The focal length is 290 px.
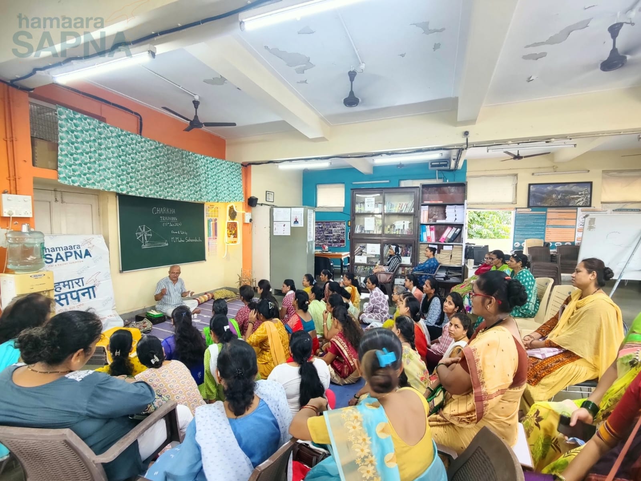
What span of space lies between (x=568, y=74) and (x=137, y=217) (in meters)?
6.16

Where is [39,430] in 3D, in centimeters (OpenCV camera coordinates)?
(-108, 73, 110)

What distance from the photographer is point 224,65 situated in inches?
113

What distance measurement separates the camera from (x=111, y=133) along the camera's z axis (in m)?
3.81

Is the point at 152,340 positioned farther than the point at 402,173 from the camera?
No

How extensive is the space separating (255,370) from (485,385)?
1044 millimetres

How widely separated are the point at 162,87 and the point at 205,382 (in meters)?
3.80

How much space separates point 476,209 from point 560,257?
223 cm

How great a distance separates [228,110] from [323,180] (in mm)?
4391

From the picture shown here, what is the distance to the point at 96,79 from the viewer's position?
12.1 ft

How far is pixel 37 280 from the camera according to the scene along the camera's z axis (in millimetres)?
2938

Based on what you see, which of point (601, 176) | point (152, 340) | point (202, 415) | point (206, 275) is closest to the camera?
point (202, 415)

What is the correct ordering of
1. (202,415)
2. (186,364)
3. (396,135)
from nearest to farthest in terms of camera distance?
(202,415)
(186,364)
(396,135)

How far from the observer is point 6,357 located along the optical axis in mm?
1725

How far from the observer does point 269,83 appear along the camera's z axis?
11.4 ft

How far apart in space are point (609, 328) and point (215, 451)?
2636 millimetres

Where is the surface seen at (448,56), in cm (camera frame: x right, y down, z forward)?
(138, -198, 309)

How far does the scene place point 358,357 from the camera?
1.19 m

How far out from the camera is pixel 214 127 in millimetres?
5566

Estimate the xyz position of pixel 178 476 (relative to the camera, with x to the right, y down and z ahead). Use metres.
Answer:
(-0.54, 0.90, 1.09)

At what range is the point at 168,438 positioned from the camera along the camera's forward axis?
1.56 metres

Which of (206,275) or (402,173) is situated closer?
(206,275)

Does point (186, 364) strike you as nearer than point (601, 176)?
Yes
